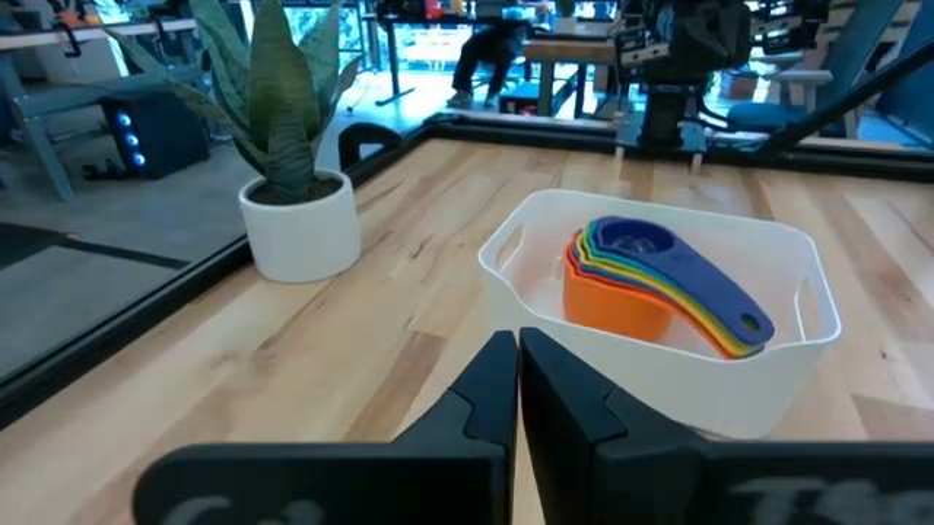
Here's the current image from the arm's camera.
the measuring cups seen at (641,285) sideways correction ... right by 9.2 centimetres
depth at the measuring cups seen at (641,285) ... 28.6 centimetres
